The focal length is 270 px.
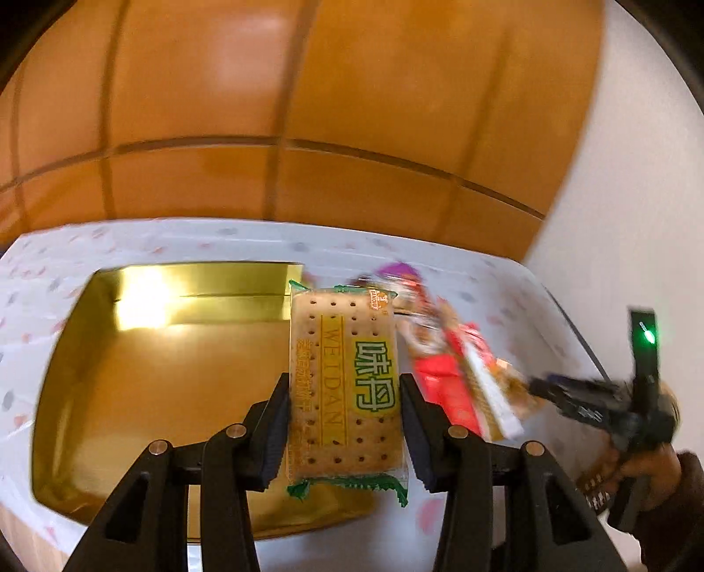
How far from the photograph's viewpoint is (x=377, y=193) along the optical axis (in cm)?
53.3

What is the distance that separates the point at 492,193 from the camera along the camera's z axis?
22.27 inches

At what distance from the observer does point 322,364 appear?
4.60 inches

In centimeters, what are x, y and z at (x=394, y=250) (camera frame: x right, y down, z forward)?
(9.5, -11.4, 53.3)

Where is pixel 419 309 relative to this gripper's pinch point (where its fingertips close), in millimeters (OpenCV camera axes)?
(108, -32, 261)

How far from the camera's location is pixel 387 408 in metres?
0.11

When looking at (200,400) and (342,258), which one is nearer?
(200,400)

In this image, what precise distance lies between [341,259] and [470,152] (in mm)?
385

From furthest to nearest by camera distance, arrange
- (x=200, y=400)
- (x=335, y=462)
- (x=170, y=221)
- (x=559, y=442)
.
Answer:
(x=170, y=221)
(x=559, y=442)
(x=200, y=400)
(x=335, y=462)

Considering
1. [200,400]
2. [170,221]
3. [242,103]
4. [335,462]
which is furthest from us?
[170,221]

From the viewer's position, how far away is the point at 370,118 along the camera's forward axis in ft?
1.36

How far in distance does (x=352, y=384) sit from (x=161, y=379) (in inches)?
8.93

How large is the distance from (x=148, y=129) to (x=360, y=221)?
1.638 ft

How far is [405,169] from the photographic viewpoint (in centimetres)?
50.2

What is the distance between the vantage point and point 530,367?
0.38 metres

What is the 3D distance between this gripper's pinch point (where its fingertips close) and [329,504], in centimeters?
14.6

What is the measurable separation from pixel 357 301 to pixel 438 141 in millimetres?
507

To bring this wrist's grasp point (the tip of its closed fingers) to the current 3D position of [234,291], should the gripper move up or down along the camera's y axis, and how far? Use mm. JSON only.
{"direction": "up", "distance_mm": 54}

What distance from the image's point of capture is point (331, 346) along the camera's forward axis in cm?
12.1

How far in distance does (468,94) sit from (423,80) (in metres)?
0.10

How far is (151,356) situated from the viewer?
23.8 cm

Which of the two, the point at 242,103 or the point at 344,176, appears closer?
the point at 242,103

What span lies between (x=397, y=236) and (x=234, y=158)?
0.40 m

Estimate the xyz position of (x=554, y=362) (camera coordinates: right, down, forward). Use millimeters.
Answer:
(405, 109, 406)

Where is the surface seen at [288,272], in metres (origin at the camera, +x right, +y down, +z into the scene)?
(-0.072, -0.043, 0.330)

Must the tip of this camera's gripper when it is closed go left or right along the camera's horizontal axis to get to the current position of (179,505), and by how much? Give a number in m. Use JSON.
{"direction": "left", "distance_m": 0.049}

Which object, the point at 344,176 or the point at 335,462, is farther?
the point at 344,176
